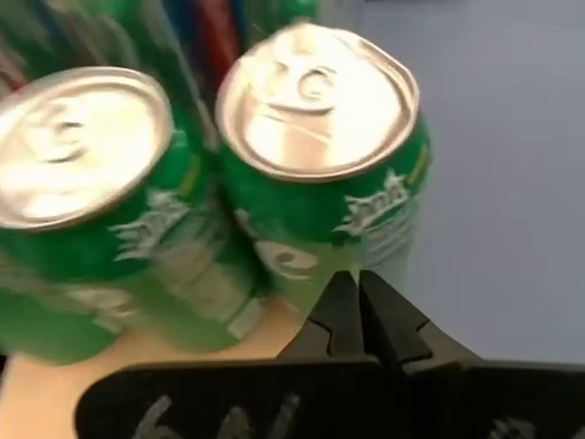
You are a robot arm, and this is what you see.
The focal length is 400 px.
**Question:** What's the camera depth reading for the spot at (65, 99) in centimeters? Digits only.
**Answer:** 11.5

**Question:** what is the distance from camera to the spot at (430, 66) minus the distance to the spot at (354, 294)
Use centimeters. Digits only.
**Answer:** 40.5

**Question:** Can you tell how far the spot at (536, 114) is from the camera in centimeters? Digits only.
**Answer:** 43.2

**Question:** From the camera, how far is the spot at (326, 198) in centimeters? Digits only.
**Answer:** 10.0

**Question:** The spot at (93, 114) is how far from the camera in centimeters? Digits only.
**Answer:** 11.2

**Question:** What's the distance to the spot at (272, 253) from the camera position in centimeters? Digits only.
**Answer:** 12.5

